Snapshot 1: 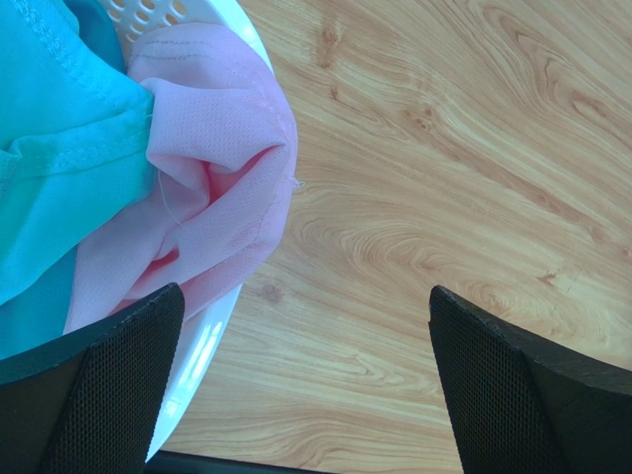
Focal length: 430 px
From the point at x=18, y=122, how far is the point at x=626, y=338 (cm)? 54
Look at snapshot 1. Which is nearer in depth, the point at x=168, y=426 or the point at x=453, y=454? point at x=168, y=426
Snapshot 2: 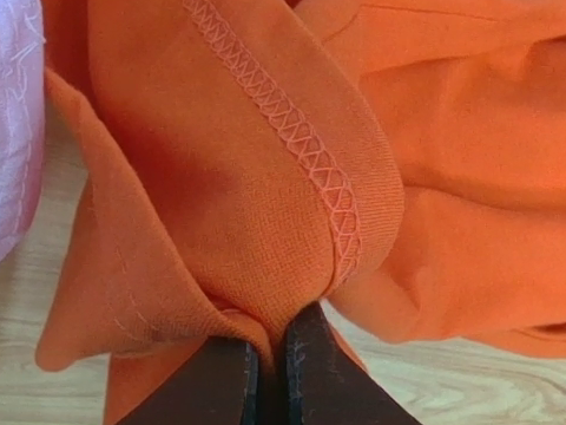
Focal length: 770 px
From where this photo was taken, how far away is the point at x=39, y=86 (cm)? 14
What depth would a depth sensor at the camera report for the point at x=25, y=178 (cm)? 14
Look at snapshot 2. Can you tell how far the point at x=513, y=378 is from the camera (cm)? 29
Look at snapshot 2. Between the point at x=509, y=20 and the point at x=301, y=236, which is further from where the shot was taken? point at x=509, y=20
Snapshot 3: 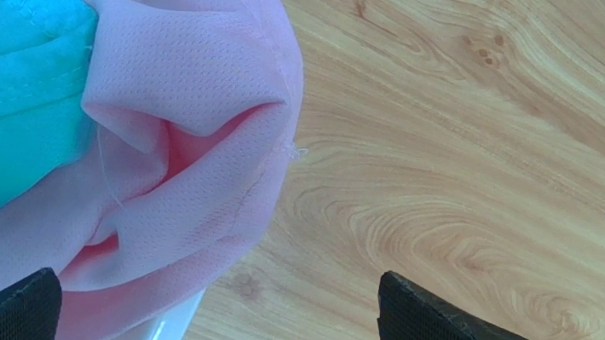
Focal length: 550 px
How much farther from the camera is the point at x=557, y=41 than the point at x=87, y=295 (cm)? 15
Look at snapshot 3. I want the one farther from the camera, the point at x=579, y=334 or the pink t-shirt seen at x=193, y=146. point at x=579, y=334
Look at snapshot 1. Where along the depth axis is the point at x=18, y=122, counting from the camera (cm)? 14
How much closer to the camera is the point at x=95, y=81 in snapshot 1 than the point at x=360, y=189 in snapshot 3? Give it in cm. 12
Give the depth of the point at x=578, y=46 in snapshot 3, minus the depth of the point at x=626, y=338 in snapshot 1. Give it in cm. -13
